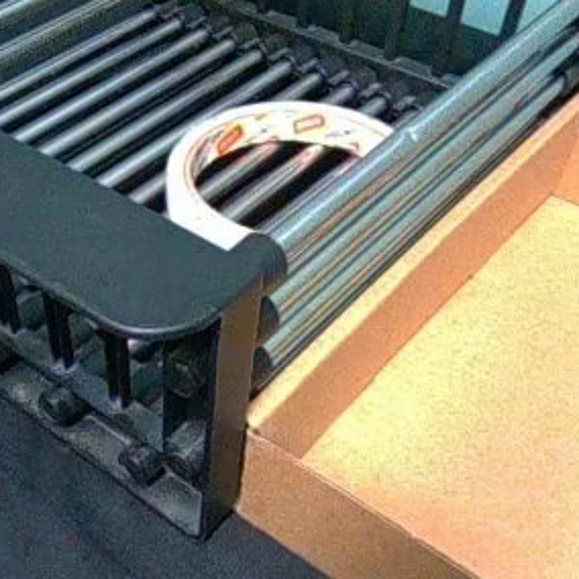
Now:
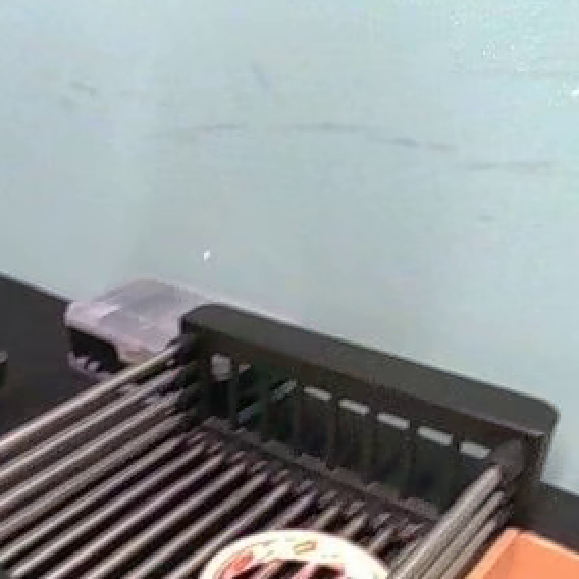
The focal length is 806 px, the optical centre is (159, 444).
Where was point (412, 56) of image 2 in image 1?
out of view
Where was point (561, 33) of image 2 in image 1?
out of view
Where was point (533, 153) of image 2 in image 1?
out of view
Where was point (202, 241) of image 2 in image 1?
out of view
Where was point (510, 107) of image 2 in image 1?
out of view
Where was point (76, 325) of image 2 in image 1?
out of view
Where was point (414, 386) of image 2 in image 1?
out of view
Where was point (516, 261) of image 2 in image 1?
out of view
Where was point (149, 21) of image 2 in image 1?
out of view
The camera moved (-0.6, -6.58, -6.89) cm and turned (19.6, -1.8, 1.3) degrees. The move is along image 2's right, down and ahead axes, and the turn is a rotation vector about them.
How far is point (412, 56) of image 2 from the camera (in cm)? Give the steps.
Same point in image 1: out of view, so can't triangulate
Estimated depth ≈ 42.9 cm
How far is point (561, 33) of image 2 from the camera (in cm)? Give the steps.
Same point in image 1: out of view, so can't triangulate
Estimated depth ≈ 37.4 cm
